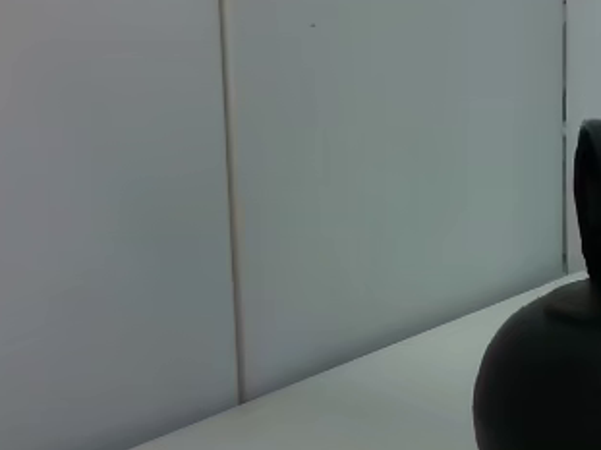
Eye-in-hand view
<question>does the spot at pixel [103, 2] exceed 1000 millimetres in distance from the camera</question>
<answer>No</answer>
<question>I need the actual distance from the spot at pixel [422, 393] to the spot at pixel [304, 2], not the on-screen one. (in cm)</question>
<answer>24 centimetres</answer>
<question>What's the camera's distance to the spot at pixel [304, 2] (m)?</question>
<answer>0.68 metres</answer>
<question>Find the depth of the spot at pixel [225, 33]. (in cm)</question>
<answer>64 centimetres</answer>
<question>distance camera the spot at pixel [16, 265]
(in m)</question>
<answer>0.55 metres</answer>
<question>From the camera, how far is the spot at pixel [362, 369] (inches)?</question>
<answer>29 inches</answer>
